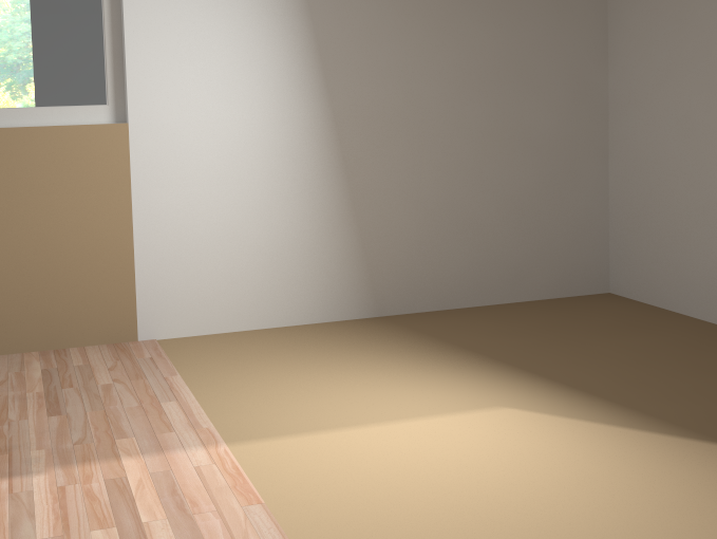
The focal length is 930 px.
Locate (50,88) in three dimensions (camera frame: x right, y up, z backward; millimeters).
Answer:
(-1797, 1050, -5239)

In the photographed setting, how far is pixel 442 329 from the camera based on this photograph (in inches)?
227

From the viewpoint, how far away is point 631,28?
242 inches

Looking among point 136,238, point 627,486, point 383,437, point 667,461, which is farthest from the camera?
point 136,238

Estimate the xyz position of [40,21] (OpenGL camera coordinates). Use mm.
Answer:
(-1839, 1427, -5159)

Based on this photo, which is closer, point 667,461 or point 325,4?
point 667,461

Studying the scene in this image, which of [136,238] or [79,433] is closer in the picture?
[79,433]

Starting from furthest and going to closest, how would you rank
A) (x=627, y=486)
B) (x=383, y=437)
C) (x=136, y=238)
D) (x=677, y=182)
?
(x=677, y=182) > (x=136, y=238) > (x=383, y=437) > (x=627, y=486)

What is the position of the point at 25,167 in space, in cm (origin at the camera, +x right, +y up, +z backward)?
(-190, 58, -516)

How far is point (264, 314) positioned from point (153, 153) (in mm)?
1218

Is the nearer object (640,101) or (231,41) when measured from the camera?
(231,41)

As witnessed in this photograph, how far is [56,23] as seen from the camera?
5.19 meters

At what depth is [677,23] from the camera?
5758 millimetres

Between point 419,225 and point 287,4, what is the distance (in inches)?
65.4

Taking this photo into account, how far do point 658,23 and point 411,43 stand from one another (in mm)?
1564

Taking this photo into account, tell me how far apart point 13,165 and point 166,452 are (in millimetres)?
2225

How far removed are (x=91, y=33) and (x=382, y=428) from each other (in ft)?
9.55

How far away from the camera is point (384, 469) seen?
3.61 metres

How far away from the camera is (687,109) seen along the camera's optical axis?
5.77 m

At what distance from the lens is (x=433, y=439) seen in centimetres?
393

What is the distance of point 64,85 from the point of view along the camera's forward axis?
5265 millimetres

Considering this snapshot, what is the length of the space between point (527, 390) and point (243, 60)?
100 inches

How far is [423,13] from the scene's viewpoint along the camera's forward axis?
19.3 ft
